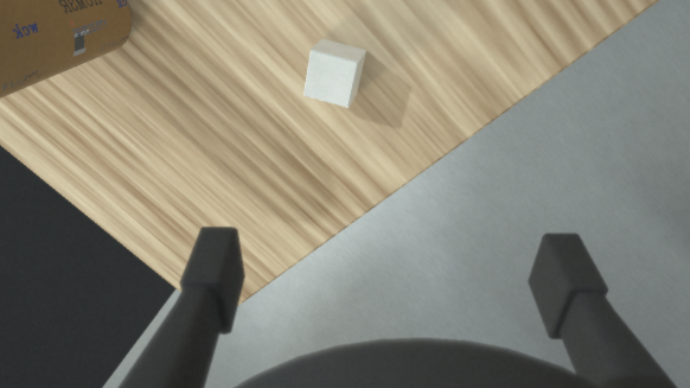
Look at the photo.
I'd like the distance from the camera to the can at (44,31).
About 0.249 meters

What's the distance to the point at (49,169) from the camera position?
About 0.397 meters

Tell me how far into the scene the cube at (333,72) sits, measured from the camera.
About 0.281 meters

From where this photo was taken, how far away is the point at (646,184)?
About 1.096 meters

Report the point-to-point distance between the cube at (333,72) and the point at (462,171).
About 0.937 meters

